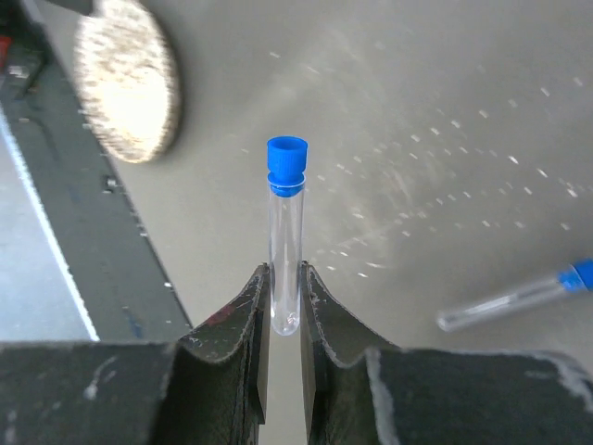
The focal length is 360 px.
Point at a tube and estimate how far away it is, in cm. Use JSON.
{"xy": [287, 150], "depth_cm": 10.9}
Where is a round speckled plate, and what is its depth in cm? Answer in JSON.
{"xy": [126, 82], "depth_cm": 33.1}
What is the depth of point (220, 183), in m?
0.294
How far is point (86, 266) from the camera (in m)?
0.370
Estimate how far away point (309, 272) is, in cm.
13.2
